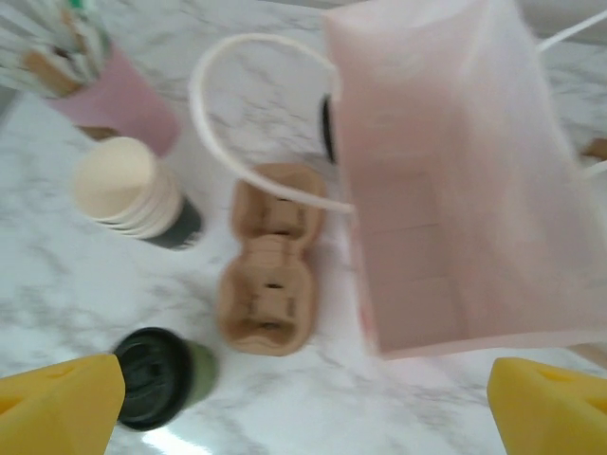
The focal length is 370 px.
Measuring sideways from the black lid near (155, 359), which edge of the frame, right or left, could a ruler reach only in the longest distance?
right
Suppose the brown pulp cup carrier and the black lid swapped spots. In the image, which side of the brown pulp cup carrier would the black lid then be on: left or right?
right
